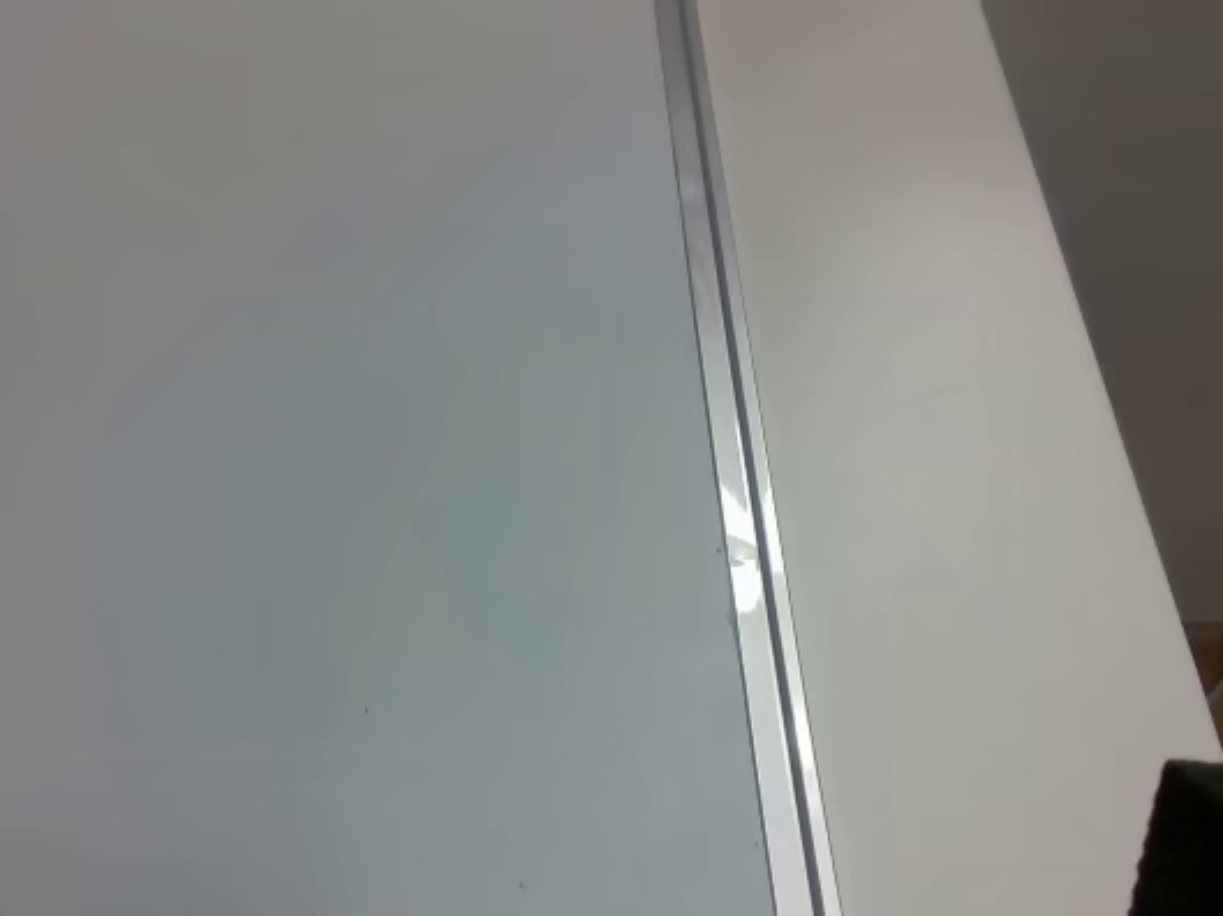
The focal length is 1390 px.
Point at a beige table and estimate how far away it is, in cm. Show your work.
Position in the image: (939, 461)
Opposite edges: (786, 579), (1146, 521)
Apparent size = √((1146 − 786)² + (579 − 521)²) = 365 px
Real size ≈ 12.0 cm
Depth = focal length × real size / apparent size = 1390 × 12.0 / 365 = 45.7 cm
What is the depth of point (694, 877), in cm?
36.0
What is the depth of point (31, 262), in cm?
49.2
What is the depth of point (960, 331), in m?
0.494
